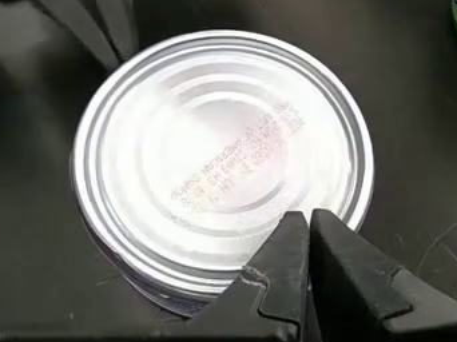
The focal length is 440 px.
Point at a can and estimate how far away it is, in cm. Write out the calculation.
Pixel: (222, 142)
Edge pixels: (87, 224), (347, 90)
Apparent size = sqrt((347 - 87)^2 + (224 - 90)^2) = 292 px
Actual size ≈ 7.8 cm
Depth = focal length * actual size / apparent size = 440 * 7.8 / 292 = 11.8 cm
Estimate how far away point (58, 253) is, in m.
0.152
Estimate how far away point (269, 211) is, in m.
0.115
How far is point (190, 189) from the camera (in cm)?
11.6
